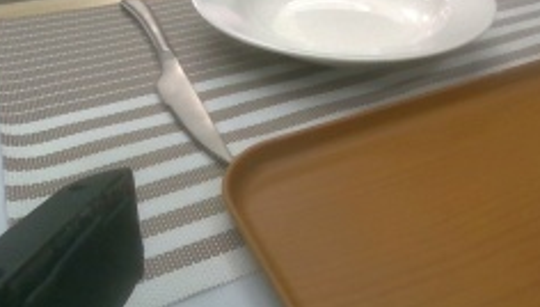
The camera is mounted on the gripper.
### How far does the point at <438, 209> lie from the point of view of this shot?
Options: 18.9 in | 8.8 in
8.8 in

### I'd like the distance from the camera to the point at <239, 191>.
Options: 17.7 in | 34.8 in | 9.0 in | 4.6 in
9.0 in

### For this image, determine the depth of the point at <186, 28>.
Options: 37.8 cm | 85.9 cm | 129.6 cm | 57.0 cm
37.8 cm

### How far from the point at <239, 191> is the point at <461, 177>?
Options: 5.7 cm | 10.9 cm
10.9 cm

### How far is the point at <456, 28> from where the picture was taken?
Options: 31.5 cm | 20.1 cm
31.5 cm

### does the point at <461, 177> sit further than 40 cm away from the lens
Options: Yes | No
No

